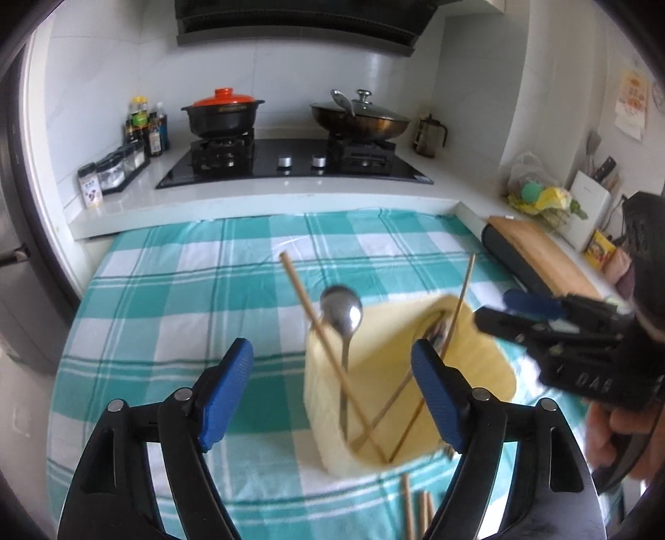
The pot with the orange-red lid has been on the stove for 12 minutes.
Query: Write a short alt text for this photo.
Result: A gripper reaches toward a pale yellow container of spoons and chopsticks on a checked cloth in a kitchen.
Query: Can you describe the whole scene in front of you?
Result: You are looking at a kitchen where a teal and white checked cloth is spread out, with a pale yellow container holding metal spoons and chopsticks on it. Behind it, a counter has a black stove with two covered pans, and bottles and jars stand to the left. On the right are a wooden board, another gripper and part of a person's hand.
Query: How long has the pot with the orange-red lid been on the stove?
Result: It has been on the stove for 12 minutes.
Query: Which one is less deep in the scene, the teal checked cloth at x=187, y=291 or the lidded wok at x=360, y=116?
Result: Of the teal checked cloth at x=187, y=291 and the lidded wok at x=360, y=116, the lower depth value goes to the teal checked cloth.
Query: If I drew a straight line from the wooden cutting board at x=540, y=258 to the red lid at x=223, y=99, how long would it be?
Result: Taking depth into account, the wooden cutting board at x=540, y=258 and the red lid at x=223, y=99 are 863 mm apart.
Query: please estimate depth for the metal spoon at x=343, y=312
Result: The metal spoon at x=343, y=312 has a depth from the camera of 202 mm.
